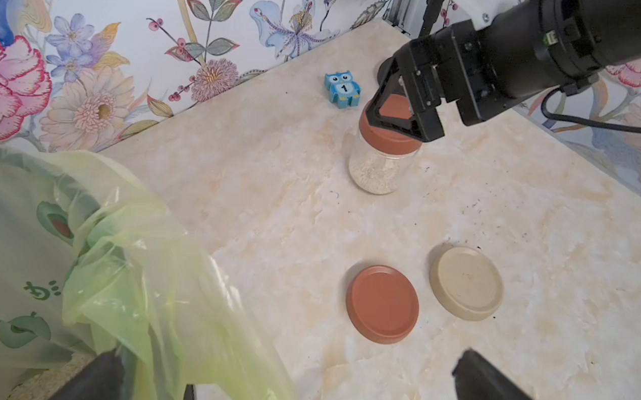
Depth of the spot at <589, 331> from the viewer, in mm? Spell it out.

four hundred forty-nine millimetres

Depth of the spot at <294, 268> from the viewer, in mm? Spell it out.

four hundred thirty-seven millimetres

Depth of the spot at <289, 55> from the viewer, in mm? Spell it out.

six hundred forty-three millimetres

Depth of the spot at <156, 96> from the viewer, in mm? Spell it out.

four hundred ninety-five millimetres

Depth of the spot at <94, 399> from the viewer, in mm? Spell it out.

seventy-nine millimetres

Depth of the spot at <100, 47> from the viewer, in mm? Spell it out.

three hundred ninety-four millimetres

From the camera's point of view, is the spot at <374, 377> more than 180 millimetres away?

yep

